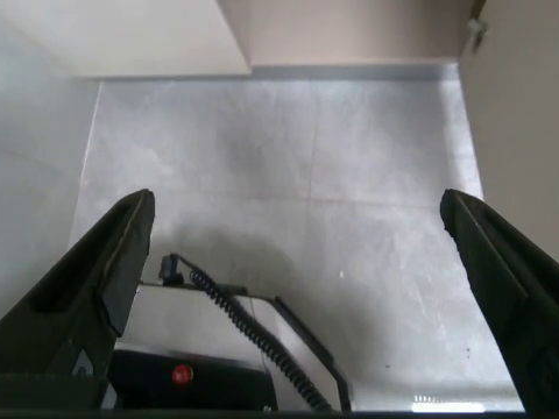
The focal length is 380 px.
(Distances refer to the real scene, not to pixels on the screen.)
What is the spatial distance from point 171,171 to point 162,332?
16.63 inches

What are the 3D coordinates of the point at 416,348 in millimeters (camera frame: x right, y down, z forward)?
(247, 252, 698)

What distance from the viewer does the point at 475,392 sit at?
662mm

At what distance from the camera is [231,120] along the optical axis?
2.817 feet

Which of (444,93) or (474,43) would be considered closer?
(474,43)

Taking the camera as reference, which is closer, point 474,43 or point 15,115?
point 474,43

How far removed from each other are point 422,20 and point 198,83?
49.4 centimetres

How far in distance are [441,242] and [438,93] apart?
299 mm

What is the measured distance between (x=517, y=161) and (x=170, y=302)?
47.4 cm

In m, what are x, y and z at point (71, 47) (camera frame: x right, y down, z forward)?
(-0.389, -0.304, 0.705)

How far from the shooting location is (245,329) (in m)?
0.512

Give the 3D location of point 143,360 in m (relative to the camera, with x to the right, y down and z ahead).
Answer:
(-0.195, 0.216, 0.546)

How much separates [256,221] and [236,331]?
31.9 centimetres

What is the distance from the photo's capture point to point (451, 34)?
2.110 ft

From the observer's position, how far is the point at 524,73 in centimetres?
40.1

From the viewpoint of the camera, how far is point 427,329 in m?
0.699

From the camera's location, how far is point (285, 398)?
49.7 centimetres

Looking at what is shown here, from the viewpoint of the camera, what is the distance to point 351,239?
0.758 metres

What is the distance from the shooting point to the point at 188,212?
840mm

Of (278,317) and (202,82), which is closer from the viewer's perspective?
(278,317)

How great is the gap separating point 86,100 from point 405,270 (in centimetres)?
81.1
